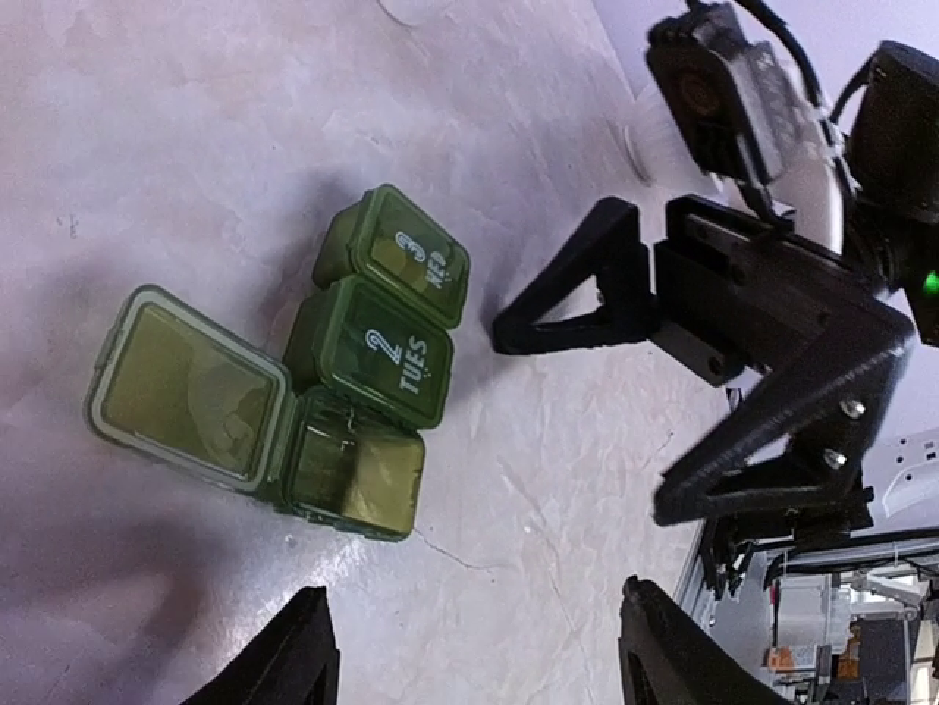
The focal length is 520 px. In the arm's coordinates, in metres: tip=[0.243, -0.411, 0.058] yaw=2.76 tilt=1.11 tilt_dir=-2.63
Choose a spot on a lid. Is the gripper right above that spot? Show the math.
Lid: pixel (181, 392)
Spot straight below the gripper: (328, 586)
Gap right in the picture ≈ -0.051 m
Gap up in the picture ≈ 0.040 m
Picture right, in the arm's axes = (cos(yaw), sin(yaw)) = (cos(2.76), sin(2.76)) = (-0.928, 0.372)
Picture up, in the arm's axes = (-sin(yaw), cos(yaw)) = (-0.372, -0.928)
Move = gap right · picture right + gap up · picture up = -0.051 · (-0.928, 0.372) + 0.040 · (-0.372, -0.928) = (0.032, -0.056) m
New position = tip + move = (0.243, -0.411) + (0.032, -0.056) = (0.275, -0.467) m
Length of the move = √(0.032² + (-0.056)²) = 0.064 m
Lined up (within 0.02 m)? 0.064 ≥ 0.02, so no
